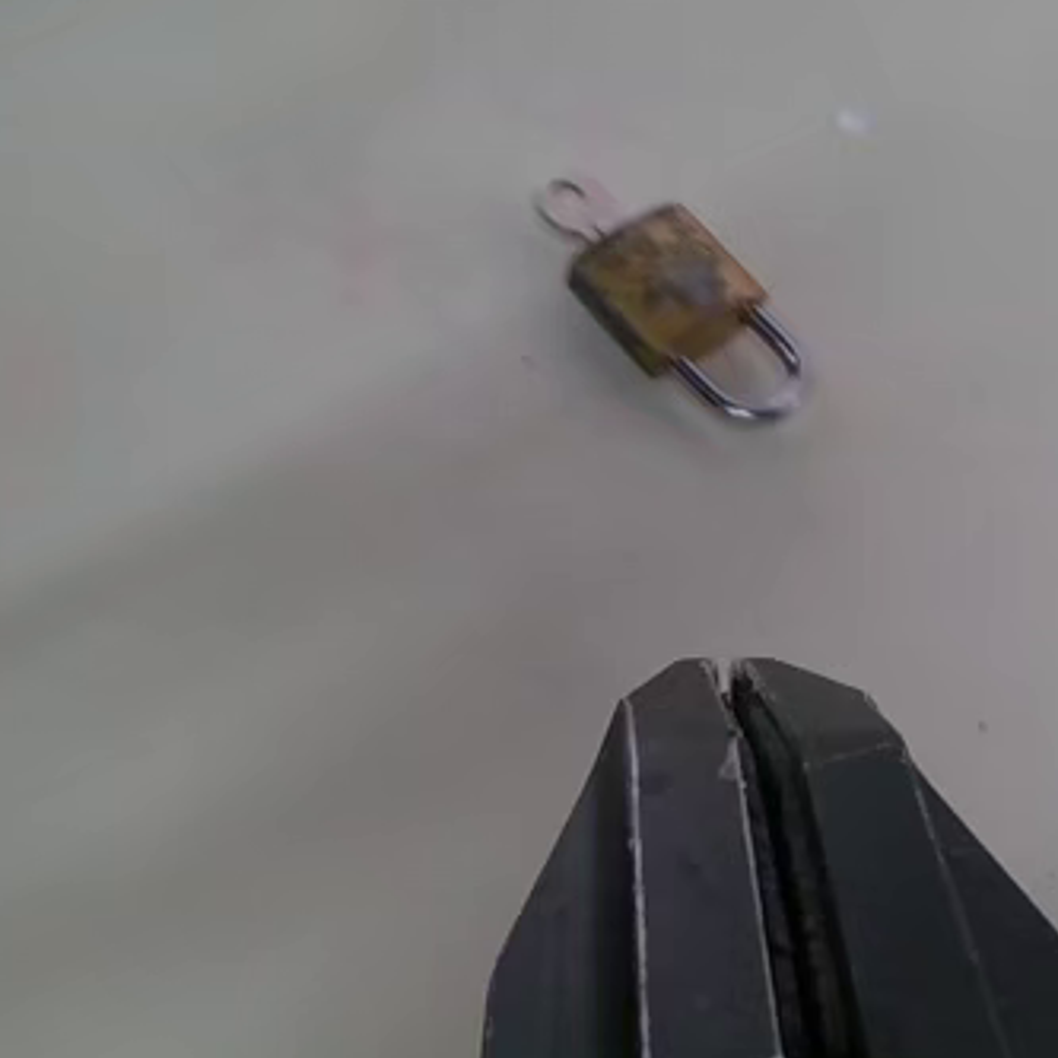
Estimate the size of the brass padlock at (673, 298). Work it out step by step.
Actual span ≈ 5.6 cm
Edges: (556, 181), (790, 415)
Span in pixels = sqrt((790 - 556)^2 + (415 - 181)^2) = 331 px
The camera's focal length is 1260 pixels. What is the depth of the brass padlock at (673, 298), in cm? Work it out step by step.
Depth = focal length * actual span / span in pixels = 1260 * 5.6 / 331 = 21.3 cm
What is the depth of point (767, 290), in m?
0.206
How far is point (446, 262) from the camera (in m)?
0.196
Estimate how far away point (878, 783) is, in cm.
7.4
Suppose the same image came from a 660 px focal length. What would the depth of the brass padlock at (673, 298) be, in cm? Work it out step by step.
Depth = focal length * actual span / span in pixels = 660 * 5.6 / 331 = 11.2 cm
